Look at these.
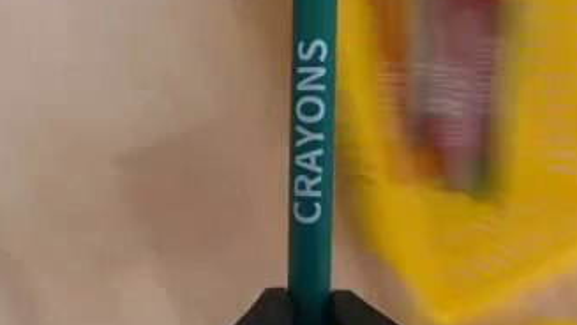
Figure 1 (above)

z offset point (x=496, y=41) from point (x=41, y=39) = 4.4 cm
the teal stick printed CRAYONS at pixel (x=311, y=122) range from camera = 9.8 cm
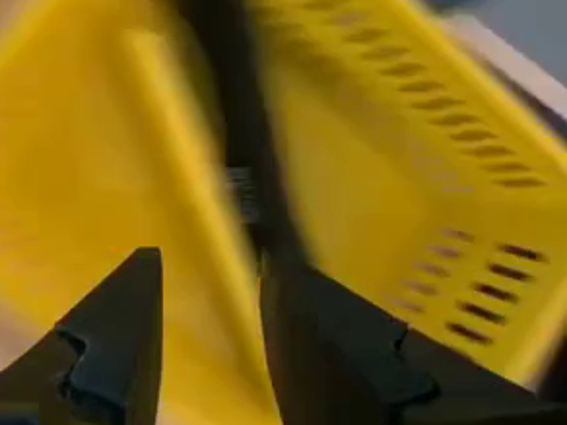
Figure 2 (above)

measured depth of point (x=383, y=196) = 22.0 cm
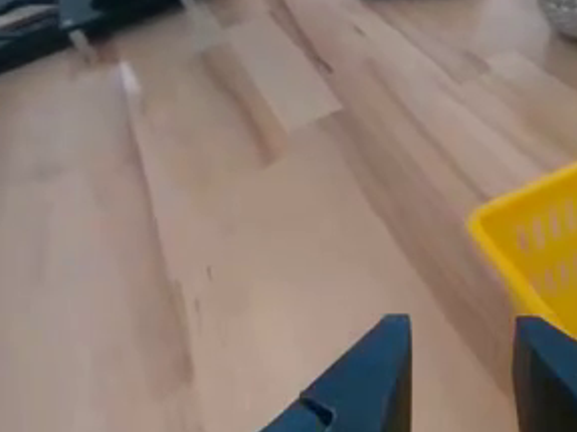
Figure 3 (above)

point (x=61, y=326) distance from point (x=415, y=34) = 30.4 cm
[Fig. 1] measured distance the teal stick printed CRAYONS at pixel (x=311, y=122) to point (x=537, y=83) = 18.8 cm
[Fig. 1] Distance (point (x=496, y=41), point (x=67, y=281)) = 19.3 cm
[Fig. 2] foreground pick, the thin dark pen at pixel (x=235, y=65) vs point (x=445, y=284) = the thin dark pen at pixel (x=235, y=65)
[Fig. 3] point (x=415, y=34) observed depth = 47.7 cm
